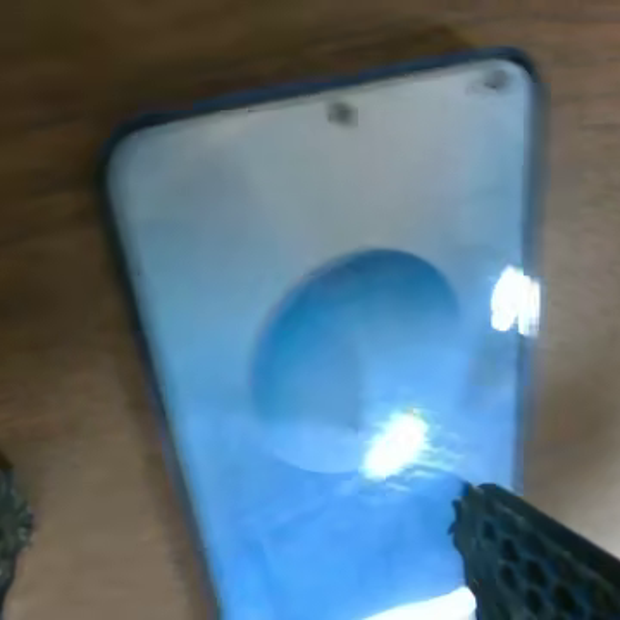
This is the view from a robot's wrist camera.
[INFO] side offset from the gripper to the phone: Right by 13 mm
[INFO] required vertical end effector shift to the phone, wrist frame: Up by 47 mm
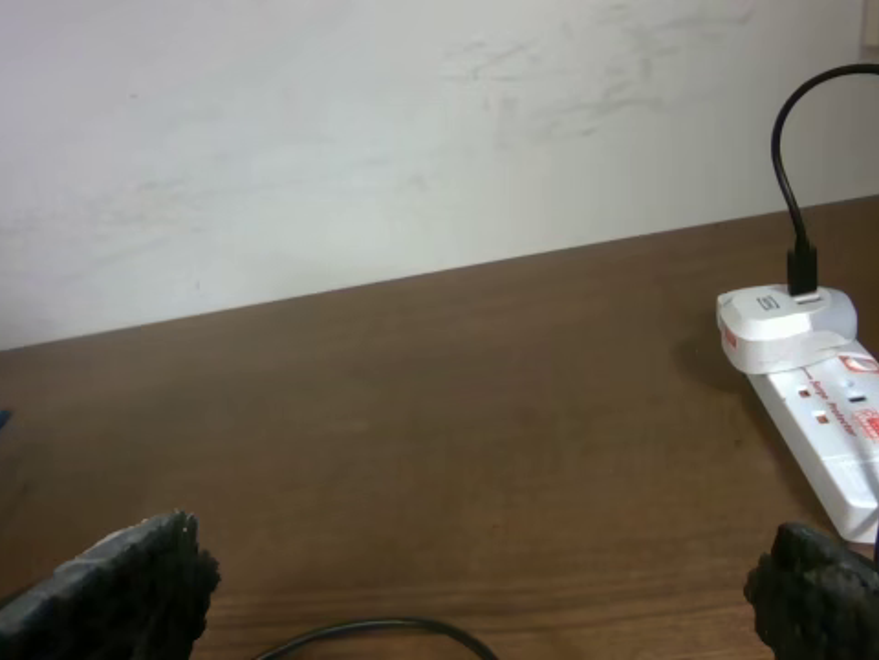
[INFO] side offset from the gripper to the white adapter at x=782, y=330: Right by 163 mm
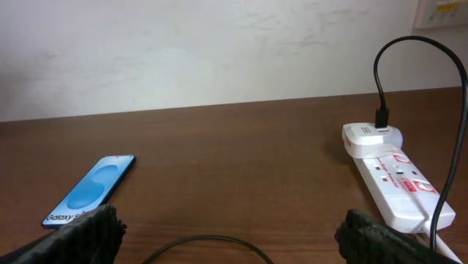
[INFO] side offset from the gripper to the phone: Left by 222 mm
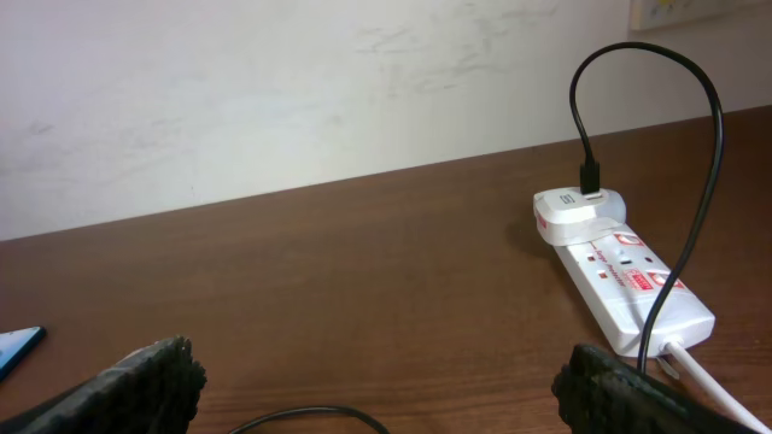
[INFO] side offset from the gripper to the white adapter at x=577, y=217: Right by 164 mm
